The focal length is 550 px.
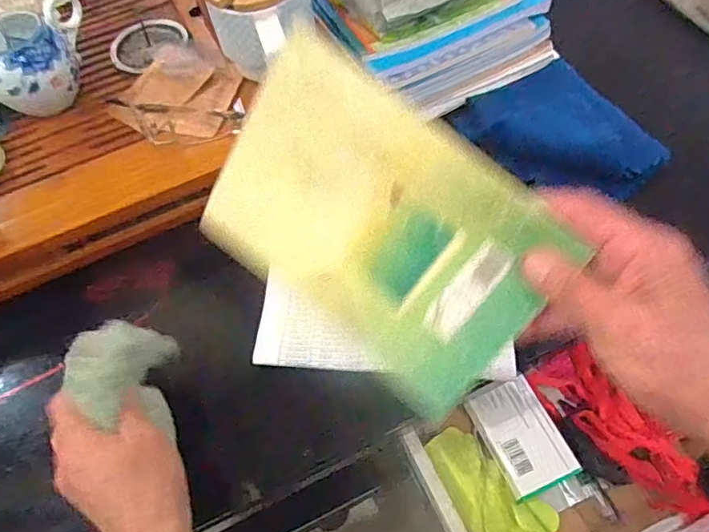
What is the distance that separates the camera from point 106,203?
1.615 ft

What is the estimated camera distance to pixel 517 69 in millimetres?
569

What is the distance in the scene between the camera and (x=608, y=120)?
52.8 centimetres

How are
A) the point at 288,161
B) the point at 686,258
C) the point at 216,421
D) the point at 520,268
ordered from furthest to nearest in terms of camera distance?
the point at 216,421 > the point at 288,161 > the point at 520,268 > the point at 686,258

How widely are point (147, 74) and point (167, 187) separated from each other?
0.404 feet

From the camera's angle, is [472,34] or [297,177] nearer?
[297,177]

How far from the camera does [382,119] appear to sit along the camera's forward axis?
0.296 meters

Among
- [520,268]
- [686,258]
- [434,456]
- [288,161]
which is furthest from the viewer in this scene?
[434,456]

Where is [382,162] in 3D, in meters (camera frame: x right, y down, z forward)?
(0.016, -0.057, 0.306)

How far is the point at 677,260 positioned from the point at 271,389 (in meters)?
0.488

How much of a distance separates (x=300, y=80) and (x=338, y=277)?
116mm

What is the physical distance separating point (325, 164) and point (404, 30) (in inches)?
11.10

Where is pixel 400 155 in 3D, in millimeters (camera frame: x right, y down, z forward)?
(25, -60, 301)

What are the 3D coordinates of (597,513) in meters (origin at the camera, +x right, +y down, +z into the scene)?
(0.228, 0.233, 0.511)

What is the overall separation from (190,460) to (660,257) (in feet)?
1.547

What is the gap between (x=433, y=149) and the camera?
293 millimetres

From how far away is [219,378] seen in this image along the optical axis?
1.987 ft

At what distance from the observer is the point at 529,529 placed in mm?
497

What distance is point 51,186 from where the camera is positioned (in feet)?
1.584

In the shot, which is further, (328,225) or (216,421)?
(216,421)

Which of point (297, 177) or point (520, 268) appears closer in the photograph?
point (520, 268)

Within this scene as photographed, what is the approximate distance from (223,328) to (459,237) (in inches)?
15.23

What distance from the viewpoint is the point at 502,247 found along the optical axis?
295 mm
